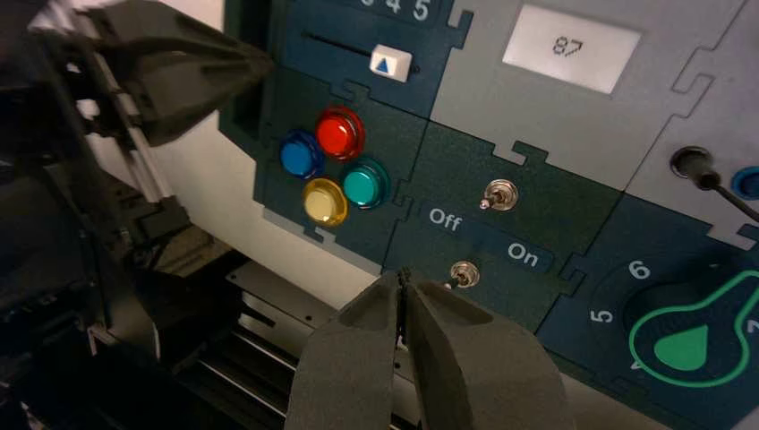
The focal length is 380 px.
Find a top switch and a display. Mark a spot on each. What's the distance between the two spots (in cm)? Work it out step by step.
Top switch: pixel (499, 196), depth ≈ 20.3 cm
Display: pixel (570, 47), depth ≈ 16.8 cm
Gap across the image ≈ 6.9 cm
Depth gap = 20.3 - 16.8 = 3.5 cm
Total distance = √(gap across the image² + depth gap²) = √(6.9² + 3.5²) = 7.7 cm
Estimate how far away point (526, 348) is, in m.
0.08
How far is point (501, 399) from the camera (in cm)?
7.0
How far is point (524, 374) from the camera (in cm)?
7.1
